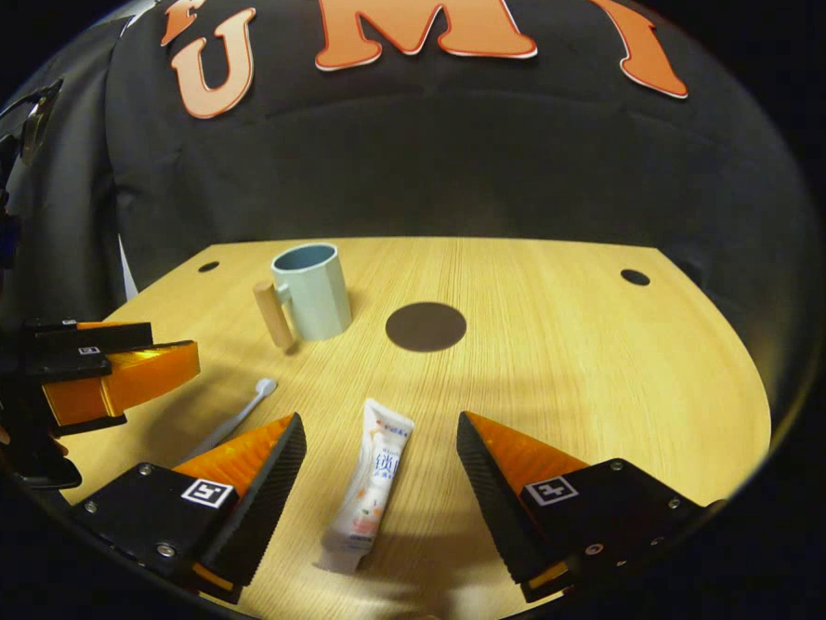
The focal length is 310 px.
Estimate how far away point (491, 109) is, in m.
0.393
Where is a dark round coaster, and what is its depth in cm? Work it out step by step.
Pixel: (426, 325)
Endpoints: (386, 327), (465, 327)
Span in pixels = 465 − 386 = 79 px
Actual span ≈ 9.6 cm
Depth = focal length × actual span ÷ span in pixels = 310 × 9.6 ÷ 79 = 37.7 cm
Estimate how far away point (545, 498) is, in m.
0.061
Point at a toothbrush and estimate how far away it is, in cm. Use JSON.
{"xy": [265, 386], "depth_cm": 30.3}
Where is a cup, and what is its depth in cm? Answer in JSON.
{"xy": [306, 288], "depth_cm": 31.9}
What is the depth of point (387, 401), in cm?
27.6
